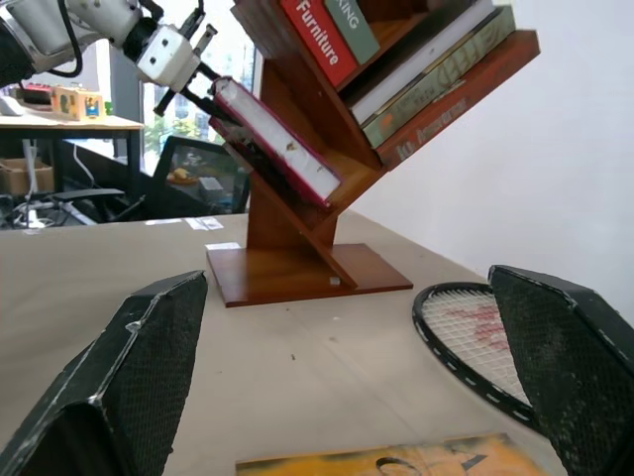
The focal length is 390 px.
Looking at this photo, would you say the point at column 437, row 35 is nearer to the camera than the point at column 285, row 382? Yes or no? No
How far away from the viewer does the point at column 494, row 415 sit in m? Around 0.366 m
The point at column 462, row 315 and the point at column 347, row 357: which is further from the camera? The point at column 462, row 315
What's the depth to the point at column 265, row 48 in m? Around 0.518 m
does the point at column 318, row 351 exceed 0.7 m in distance from the camera
Yes or no? No
